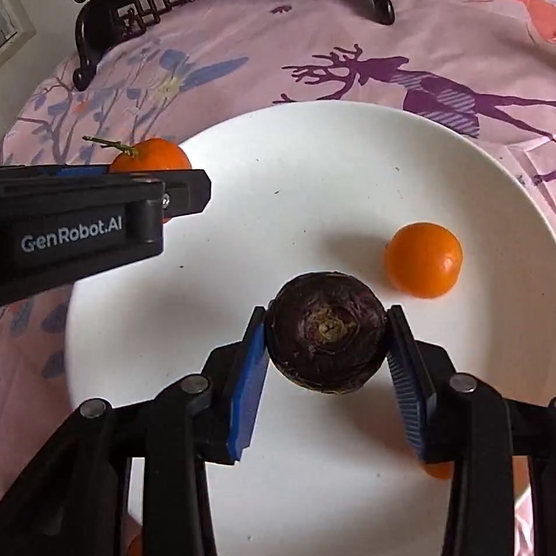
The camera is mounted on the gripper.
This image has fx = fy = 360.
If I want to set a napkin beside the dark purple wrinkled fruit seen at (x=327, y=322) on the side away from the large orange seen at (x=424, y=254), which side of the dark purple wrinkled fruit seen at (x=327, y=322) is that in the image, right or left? Left
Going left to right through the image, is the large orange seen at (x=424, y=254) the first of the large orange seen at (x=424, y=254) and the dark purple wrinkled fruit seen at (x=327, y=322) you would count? No
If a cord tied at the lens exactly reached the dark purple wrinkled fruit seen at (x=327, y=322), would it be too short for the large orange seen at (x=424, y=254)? Yes
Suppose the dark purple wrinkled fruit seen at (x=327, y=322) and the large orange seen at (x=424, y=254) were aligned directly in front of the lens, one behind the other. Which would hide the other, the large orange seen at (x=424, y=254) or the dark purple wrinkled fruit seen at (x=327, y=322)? The dark purple wrinkled fruit
